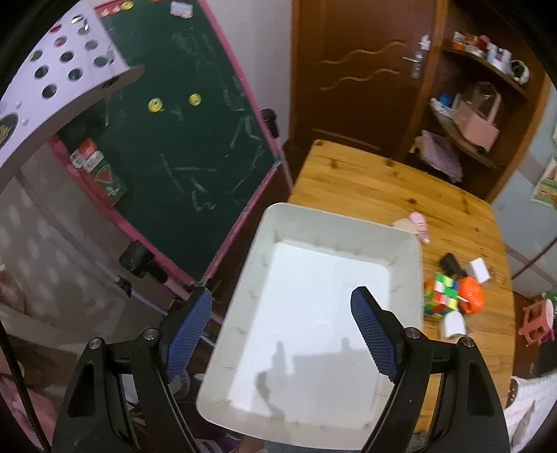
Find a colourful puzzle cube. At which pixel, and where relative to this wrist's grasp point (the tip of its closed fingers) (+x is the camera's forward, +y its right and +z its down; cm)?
[440,294], offset (13.6, 26.7, 6.4)

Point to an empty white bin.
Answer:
(244,278)

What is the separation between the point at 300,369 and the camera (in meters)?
0.268

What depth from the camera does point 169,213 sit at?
39.7cm

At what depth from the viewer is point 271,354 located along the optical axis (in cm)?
28.2

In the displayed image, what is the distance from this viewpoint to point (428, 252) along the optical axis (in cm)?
37.4

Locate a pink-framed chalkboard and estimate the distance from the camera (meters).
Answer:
(181, 122), 0.378 meters

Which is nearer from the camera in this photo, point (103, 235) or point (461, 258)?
point (461, 258)

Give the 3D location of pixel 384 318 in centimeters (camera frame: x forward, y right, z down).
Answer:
(7.9, 4.6, 3.6)

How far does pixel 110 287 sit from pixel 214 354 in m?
0.599

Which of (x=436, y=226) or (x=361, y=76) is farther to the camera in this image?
(x=361, y=76)

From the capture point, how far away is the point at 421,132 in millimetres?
1084

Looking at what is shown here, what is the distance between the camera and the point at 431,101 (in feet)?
2.666

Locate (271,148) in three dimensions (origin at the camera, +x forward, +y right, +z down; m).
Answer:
(0.677, -0.024, -0.289)

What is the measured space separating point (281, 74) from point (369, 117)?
26.23 inches

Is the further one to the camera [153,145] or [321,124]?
[321,124]

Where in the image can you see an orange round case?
[470, 298]

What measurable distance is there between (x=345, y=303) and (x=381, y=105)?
4.513 ft

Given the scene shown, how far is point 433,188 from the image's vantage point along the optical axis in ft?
1.598

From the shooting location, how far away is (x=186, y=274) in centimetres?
44.9

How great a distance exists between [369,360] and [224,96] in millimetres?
654
